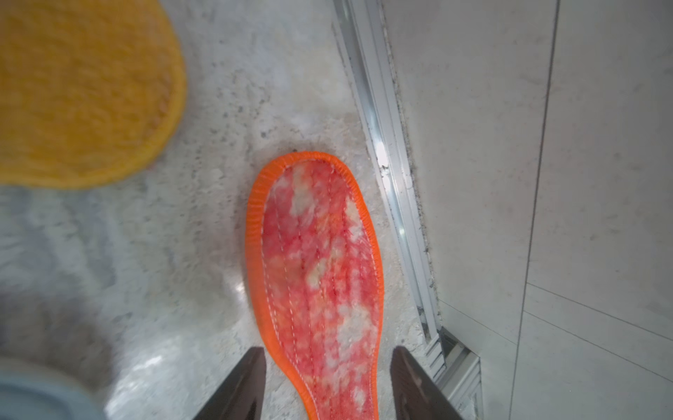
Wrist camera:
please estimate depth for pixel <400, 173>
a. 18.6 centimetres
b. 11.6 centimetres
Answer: a. 18.6 centimetres
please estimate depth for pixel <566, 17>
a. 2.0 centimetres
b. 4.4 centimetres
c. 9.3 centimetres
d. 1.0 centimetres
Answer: c. 9.3 centimetres
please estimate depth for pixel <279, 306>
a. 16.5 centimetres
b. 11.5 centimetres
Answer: b. 11.5 centimetres
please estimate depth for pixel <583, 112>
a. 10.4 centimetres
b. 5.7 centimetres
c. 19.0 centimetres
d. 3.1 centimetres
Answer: a. 10.4 centimetres
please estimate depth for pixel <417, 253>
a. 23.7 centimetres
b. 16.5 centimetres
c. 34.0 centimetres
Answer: a. 23.7 centimetres
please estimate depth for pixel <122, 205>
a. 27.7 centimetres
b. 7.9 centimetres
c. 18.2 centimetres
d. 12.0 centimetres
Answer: b. 7.9 centimetres
